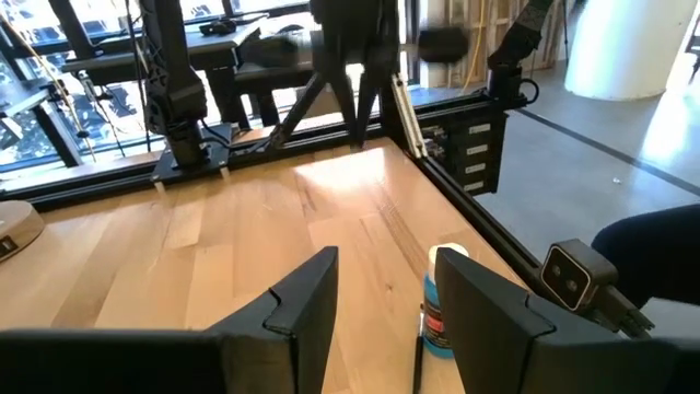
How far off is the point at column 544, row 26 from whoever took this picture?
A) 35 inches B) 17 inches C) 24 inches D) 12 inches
C

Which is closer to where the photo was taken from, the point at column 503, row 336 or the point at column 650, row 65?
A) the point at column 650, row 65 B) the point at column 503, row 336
B

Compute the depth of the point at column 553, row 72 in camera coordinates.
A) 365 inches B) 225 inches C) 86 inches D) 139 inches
D

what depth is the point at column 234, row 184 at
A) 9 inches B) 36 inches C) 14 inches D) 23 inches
D

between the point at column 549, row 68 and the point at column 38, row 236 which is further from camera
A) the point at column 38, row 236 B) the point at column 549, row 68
B

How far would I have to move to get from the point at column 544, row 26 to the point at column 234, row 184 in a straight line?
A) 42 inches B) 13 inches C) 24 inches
C

